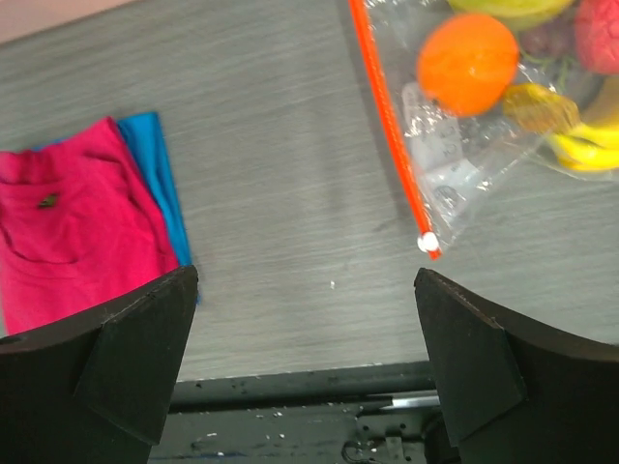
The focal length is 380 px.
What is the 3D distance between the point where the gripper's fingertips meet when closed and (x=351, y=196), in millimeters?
242

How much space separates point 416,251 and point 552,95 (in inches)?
6.87

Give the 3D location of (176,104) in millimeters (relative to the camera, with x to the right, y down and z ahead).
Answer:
(-142, -134, 397)

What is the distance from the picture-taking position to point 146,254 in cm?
39.4

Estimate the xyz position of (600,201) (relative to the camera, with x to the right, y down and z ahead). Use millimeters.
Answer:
(264, -28, 342)

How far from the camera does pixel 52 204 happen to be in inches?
15.63

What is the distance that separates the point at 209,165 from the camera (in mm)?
402

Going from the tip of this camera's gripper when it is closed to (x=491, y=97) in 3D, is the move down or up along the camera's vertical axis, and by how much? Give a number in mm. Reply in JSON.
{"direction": "up", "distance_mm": 123}

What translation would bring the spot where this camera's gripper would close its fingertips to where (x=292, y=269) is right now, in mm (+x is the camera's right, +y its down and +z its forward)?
(-17, 22, 257)

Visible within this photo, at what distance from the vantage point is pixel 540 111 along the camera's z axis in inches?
11.18

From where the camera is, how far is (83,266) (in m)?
0.400

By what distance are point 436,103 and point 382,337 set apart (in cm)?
23.8

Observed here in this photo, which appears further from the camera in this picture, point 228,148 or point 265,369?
point 265,369

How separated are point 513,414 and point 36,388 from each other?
9.0cm

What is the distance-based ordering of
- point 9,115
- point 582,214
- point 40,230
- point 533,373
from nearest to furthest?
1. point 533,373
2. point 582,214
3. point 40,230
4. point 9,115

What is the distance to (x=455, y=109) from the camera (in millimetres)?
311

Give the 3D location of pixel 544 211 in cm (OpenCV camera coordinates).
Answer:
(21.9, -1.9, 35.2)

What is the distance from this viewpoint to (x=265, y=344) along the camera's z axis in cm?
42.8

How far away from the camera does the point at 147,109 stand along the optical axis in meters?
0.403

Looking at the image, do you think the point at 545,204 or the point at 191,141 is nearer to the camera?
the point at 545,204

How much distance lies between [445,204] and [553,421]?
12.44 inches

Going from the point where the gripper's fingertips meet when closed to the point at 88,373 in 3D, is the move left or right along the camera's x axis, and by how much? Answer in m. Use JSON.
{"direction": "left", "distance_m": 0.044}

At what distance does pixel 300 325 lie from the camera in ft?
1.365

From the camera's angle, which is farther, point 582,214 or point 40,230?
point 40,230

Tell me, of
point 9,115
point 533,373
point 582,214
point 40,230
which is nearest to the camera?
point 533,373

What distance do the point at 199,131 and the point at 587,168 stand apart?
1.168ft

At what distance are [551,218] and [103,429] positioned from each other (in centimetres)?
38.6
